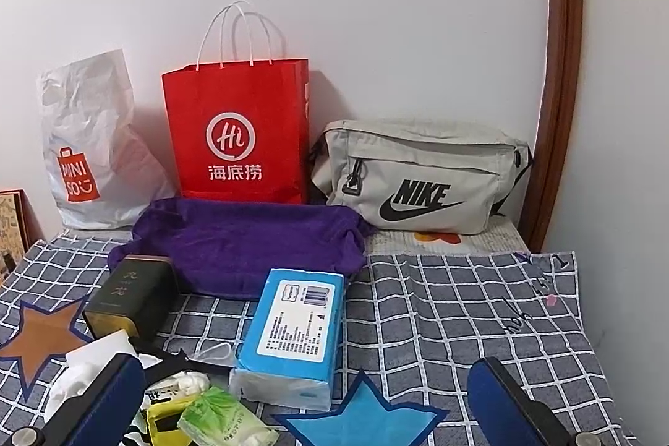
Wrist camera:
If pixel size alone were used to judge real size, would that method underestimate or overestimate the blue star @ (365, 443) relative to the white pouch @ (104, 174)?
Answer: overestimate
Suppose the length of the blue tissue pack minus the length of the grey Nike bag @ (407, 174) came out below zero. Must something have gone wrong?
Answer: no
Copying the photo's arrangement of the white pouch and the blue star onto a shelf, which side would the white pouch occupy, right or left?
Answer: left
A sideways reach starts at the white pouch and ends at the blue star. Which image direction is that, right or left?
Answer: right
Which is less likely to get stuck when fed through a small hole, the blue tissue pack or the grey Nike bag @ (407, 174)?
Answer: the blue tissue pack
